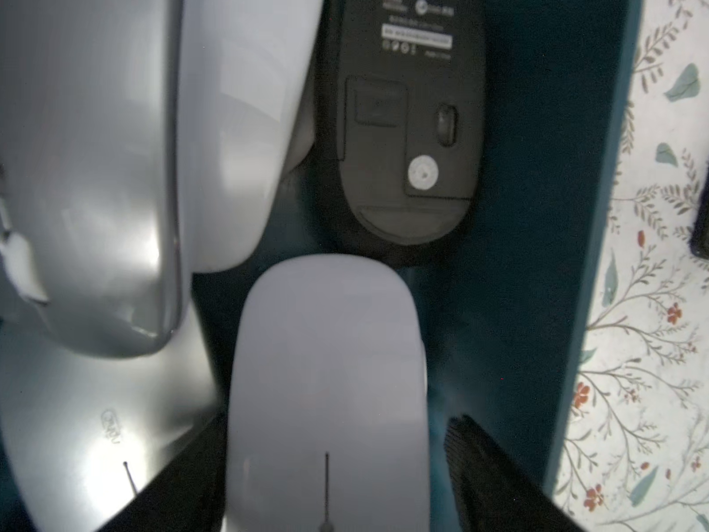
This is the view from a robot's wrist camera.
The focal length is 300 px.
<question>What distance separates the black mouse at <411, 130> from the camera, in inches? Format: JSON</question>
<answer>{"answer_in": 4}</answer>
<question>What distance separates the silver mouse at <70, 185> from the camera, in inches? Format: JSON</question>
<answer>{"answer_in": 2}</answer>
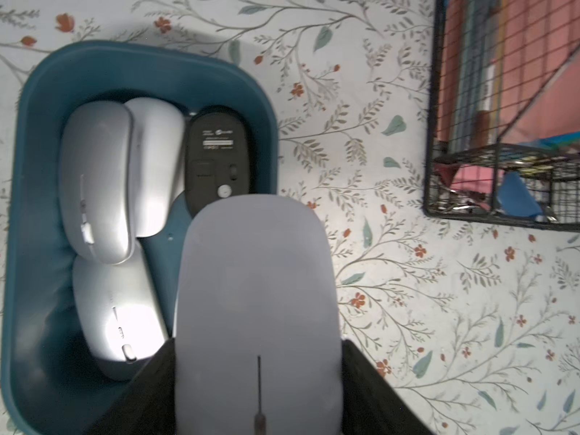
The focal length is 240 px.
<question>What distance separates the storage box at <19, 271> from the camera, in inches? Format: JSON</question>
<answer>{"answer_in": 5}</answer>
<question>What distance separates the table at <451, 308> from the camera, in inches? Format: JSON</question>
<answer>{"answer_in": 12}</answer>
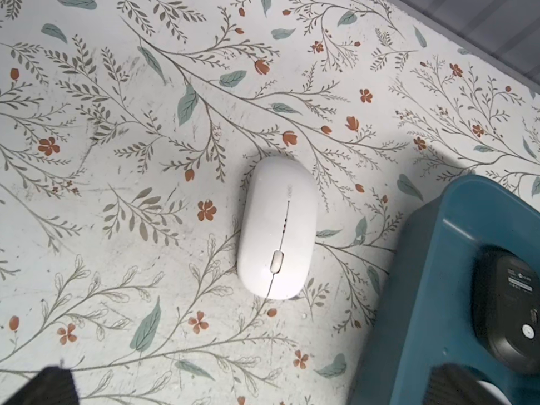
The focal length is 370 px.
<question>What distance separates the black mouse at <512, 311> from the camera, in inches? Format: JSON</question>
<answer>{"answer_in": 13}</answer>
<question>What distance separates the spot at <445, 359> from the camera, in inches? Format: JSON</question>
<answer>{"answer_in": 13}</answer>
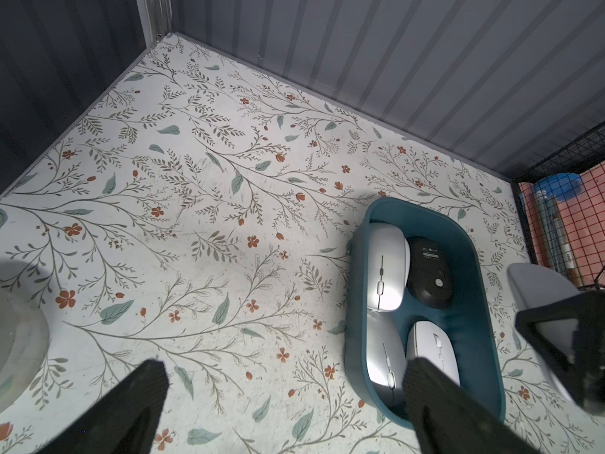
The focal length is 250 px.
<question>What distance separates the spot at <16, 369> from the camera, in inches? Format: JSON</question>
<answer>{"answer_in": 8}</answer>
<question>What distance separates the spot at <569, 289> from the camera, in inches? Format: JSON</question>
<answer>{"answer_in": 9}</answer>
